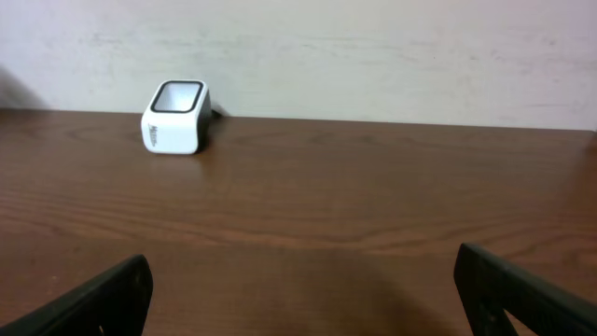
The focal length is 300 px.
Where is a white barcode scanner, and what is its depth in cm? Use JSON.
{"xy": [177, 116], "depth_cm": 46.0}
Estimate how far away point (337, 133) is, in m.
0.56
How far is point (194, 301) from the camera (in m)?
0.27
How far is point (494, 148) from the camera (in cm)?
51.8
